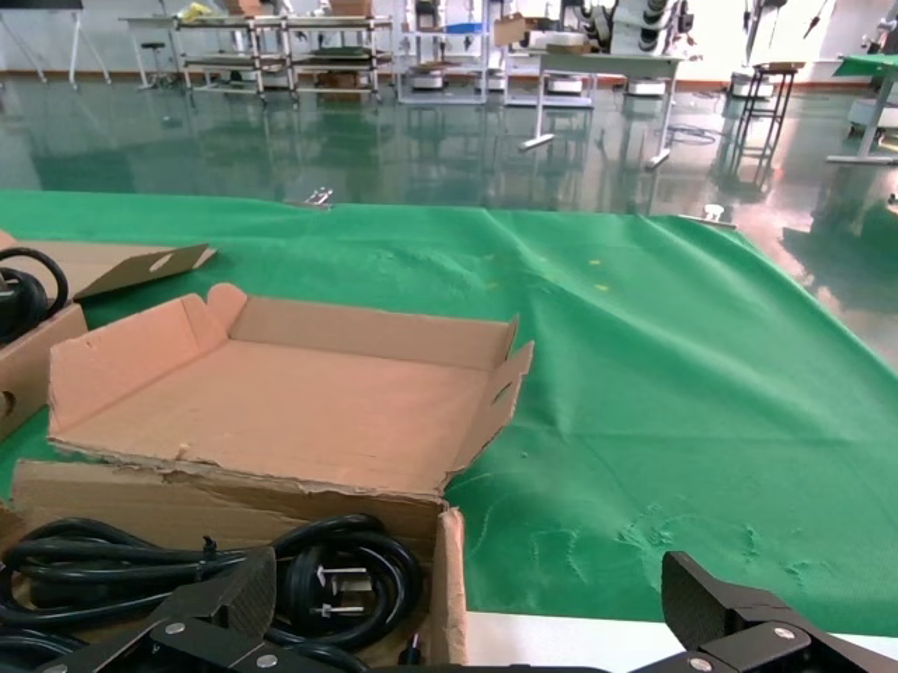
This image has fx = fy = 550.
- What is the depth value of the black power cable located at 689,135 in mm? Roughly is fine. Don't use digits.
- Three thousand seven hundred fifty-five millimetres.
